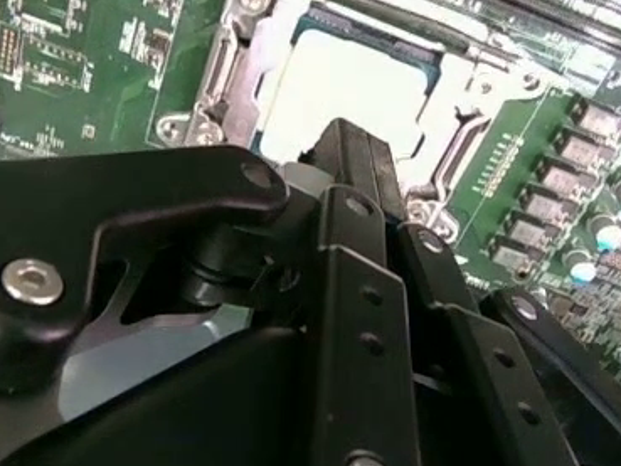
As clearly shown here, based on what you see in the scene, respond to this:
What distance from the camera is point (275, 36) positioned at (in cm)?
18.5

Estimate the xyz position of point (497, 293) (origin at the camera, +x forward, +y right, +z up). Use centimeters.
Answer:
(12.4, 3.4, -1.1)

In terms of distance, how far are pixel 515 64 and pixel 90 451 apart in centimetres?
16.5

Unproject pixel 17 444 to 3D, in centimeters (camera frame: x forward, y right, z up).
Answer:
(6.8, -3.0, -2.1)

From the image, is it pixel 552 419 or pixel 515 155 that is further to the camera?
pixel 515 155

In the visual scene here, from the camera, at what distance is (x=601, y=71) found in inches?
7.45

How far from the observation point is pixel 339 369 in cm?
7.6

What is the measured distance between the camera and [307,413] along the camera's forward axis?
0.071 metres

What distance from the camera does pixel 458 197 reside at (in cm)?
21.6

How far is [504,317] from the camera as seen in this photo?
0.118 m

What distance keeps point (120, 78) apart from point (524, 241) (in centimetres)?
13.8

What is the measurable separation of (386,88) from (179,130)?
6.8 cm

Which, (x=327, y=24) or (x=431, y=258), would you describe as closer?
(x=431, y=258)

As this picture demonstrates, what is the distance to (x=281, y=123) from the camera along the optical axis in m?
0.199

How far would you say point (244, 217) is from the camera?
0.106 meters

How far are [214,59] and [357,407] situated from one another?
0.143 metres

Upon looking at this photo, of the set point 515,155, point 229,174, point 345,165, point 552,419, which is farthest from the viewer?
point 515,155

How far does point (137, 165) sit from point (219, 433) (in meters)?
0.045

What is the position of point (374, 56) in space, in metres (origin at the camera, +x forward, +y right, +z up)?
(0.185, 0.018, 0.050)

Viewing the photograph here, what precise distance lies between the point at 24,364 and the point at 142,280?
3.7cm

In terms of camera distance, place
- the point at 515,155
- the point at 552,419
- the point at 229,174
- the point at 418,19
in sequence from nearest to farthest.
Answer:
the point at 552,419 < the point at 229,174 < the point at 418,19 < the point at 515,155

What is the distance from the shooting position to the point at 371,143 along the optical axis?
0.502 ft

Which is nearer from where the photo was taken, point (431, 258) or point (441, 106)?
point (431, 258)
